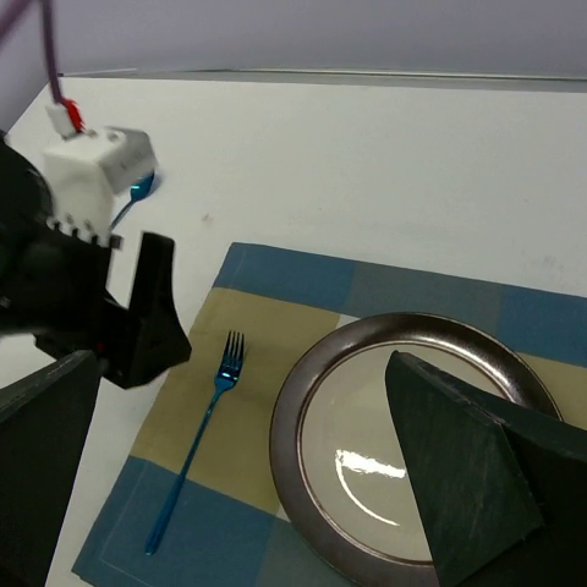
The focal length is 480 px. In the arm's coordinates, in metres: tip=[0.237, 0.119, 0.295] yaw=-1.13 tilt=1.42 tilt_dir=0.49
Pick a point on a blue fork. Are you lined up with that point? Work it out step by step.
Blue fork: at (228, 373)
Going straight down, the gripper lands at: (344, 501)
Offset right in the picture ≈ -0.101 m
Offset up in the picture ≈ 0.122 m
Picture right, in the arm's axes = (cos(yaw), sin(yaw)) = (cos(-1.13), sin(-1.13)) = (0.427, -0.904)
Picture up, in the arm's axes = (-sin(yaw), cos(yaw)) = (0.904, 0.427)
Move = offset right × picture right + offset up × picture up = -0.101 × (0.427, -0.904) + 0.122 × (0.904, 0.427) = (0.067, 0.143) m
New position = tip + move = (0.237, 0.119) + (0.067, 0.143) = (0.304, 0.262) m
Length of the move = √(0.067² + 0.143²) = 0.158 m
Lined up (within 0.02 m)? 0.158 ≥ 0.02, so no
